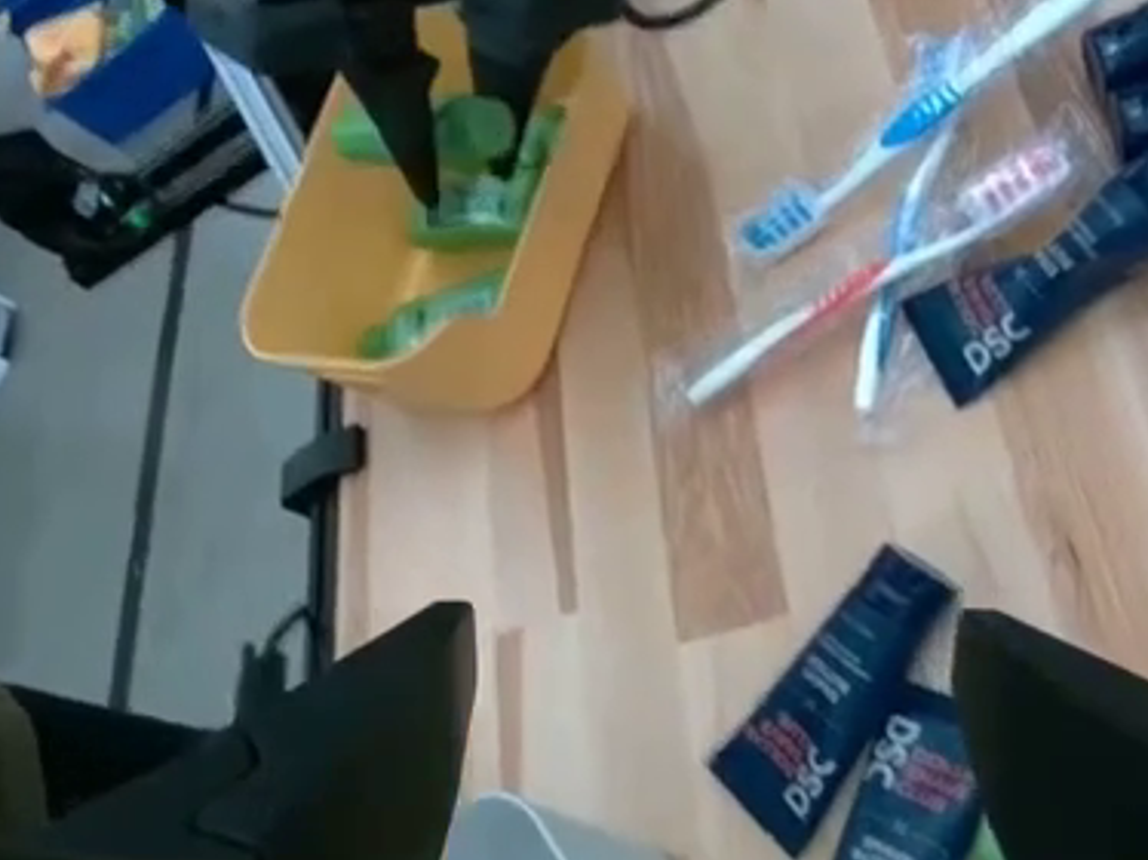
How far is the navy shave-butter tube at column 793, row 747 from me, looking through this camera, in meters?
0.327 meters
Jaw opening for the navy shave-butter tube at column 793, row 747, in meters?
0.034 meters
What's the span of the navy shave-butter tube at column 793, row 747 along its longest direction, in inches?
4.0 inches
